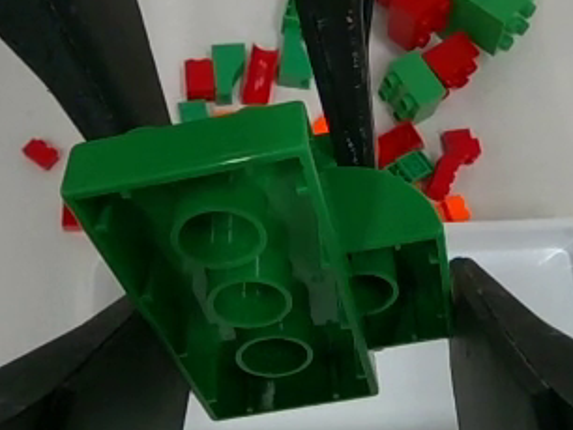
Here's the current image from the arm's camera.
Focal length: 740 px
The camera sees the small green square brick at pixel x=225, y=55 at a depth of 16.6 inches.
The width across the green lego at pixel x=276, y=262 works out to 2.0 inches.
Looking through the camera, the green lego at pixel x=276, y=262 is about 4.5 inches away.
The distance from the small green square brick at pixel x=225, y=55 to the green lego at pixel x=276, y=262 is 12.8 inches.
